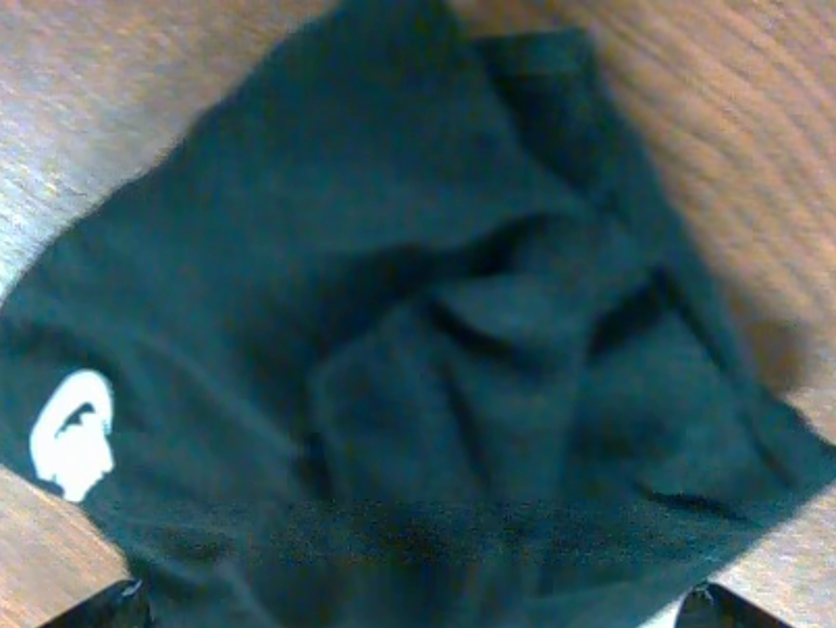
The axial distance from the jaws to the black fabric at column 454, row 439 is 52 millimetres.
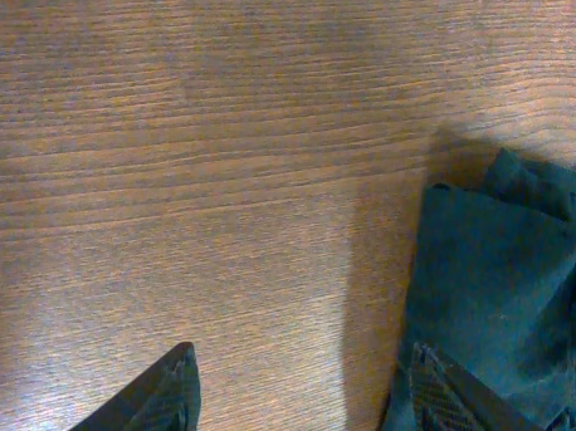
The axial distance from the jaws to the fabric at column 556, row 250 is 82 millimetres.
